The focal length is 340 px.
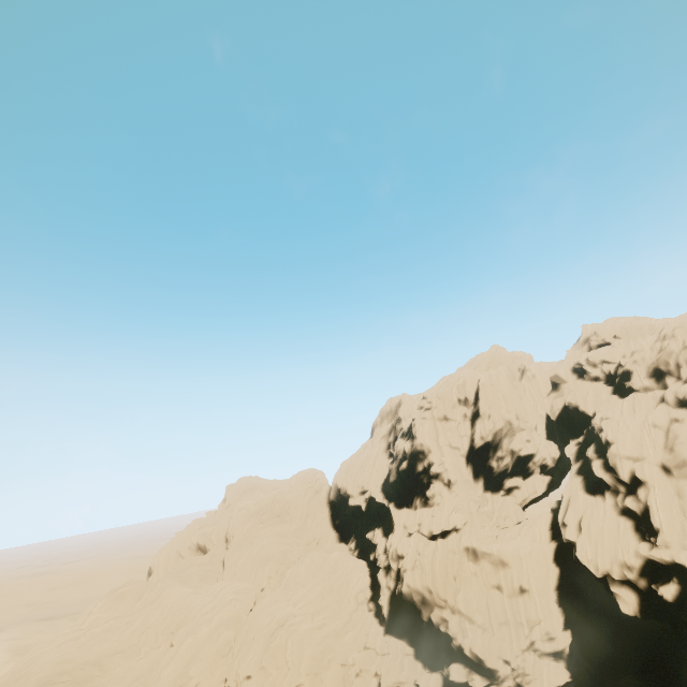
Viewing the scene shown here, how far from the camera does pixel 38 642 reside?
6656 cm

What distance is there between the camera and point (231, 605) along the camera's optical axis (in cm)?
4884

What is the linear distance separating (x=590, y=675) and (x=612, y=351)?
43.1m

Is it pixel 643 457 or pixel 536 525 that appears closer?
pixel 643 457

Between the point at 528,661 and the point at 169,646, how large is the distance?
44.7 meters

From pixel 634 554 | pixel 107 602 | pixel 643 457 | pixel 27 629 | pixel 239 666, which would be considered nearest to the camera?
pixel 634 554

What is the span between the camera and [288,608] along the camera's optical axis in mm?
48938

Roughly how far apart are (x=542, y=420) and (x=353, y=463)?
36.4m

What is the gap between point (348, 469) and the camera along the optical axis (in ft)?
232

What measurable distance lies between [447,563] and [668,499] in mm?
24057

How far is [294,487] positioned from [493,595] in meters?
45.4

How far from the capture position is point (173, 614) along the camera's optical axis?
1906 inches

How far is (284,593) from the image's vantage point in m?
52.5

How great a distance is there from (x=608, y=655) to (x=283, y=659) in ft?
118

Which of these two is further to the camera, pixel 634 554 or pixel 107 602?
pixel 107 602

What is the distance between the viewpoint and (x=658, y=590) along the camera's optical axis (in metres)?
29.2

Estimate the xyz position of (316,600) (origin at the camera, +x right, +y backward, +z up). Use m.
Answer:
(-4.08, -51.25, -38.36)

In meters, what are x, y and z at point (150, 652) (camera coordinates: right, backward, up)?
(-25.38, -45.25, -40.65)

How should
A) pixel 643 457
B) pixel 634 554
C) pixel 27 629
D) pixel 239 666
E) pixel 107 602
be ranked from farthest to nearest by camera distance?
pixel 27 629
pixel 107 602
pixel 239 666
pixel 643 457
pixel 634 554

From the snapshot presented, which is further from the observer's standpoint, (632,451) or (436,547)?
(436,547)

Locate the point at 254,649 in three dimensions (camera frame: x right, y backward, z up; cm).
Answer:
(-1137, -4409, -3934)

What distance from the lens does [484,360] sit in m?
72.0

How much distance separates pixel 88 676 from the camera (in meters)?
40.9
